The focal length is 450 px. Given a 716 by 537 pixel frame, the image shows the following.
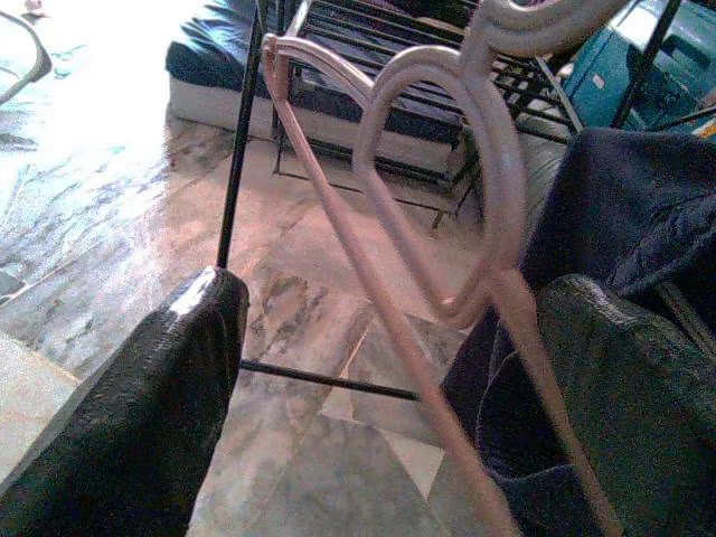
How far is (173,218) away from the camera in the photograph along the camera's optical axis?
107.3 centimetres

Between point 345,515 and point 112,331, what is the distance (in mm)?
532

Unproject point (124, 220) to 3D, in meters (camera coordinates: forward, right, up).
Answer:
(1.031, -0.529, 0.097)

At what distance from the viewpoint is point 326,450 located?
805mm

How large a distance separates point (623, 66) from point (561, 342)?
1.011 metres

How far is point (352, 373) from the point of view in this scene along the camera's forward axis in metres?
0.920

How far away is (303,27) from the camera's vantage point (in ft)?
2.521

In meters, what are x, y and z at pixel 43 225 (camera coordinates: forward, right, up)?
(0.964, -0.669, 0.081)

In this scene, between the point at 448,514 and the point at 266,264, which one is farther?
the point at 266,264

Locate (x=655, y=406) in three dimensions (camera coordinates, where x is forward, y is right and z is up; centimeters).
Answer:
(6.6, 4.3, -2.1)

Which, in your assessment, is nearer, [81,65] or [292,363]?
[292,363]

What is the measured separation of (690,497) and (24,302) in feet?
3.360

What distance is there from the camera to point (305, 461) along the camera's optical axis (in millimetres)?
783

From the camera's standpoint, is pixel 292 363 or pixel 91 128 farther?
pixel 91 128

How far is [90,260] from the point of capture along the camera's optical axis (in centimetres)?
93.8

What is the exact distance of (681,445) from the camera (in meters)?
0.062

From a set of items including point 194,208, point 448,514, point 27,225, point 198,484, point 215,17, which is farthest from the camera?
point 215,17

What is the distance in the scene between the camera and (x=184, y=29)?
126.4 centimetres

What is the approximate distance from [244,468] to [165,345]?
77.3 centimetres

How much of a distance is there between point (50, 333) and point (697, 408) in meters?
0.968

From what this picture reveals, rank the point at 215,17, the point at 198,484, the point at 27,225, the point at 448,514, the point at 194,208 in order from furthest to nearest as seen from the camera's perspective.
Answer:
1. the point at 215,17
2. the point at 194,208
3. the point at 27,225
4. the point at 448,514
5. the point at 198,484

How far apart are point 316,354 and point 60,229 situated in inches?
23.93

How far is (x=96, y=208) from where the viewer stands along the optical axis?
1.033m
